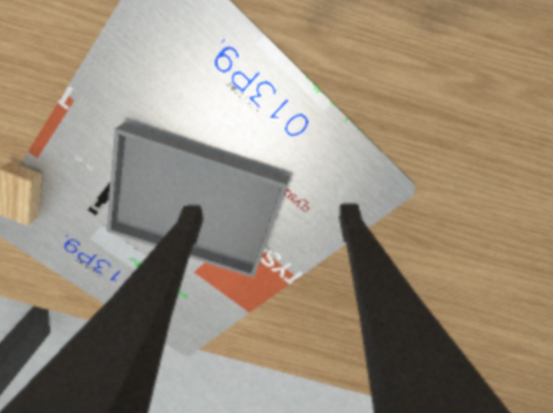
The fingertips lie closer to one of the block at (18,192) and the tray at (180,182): the tray.
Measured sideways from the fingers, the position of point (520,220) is 22.2 cm right.
